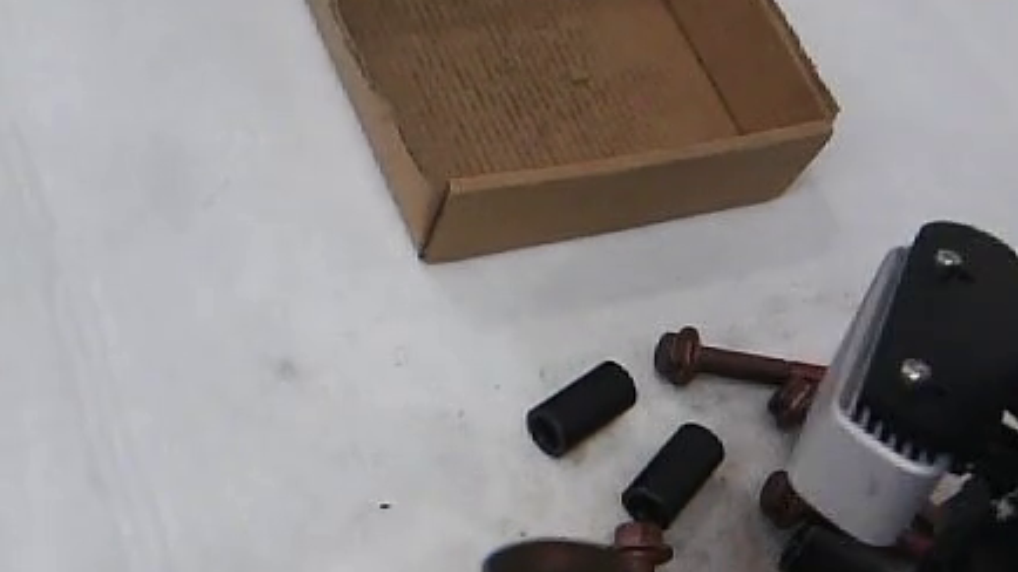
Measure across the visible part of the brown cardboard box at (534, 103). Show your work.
Real size ≈ 17.4 cm
Opposite edges: (353, 103), (833, 103)
Size in pixels = 833 − 353 = 480 px
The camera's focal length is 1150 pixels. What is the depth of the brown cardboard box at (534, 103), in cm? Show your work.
Depth = focal length × real size / size in pixels = 1150 × 17.4 / 480 = 41.7 cm
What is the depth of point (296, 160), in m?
0.400
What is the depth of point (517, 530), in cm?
35.3
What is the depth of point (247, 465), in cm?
34.1
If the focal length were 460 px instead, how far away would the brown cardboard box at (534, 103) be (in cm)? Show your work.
Depth = focal length × real size / size in pixels = 460 × 17.4 / 480 = 16.7 cm
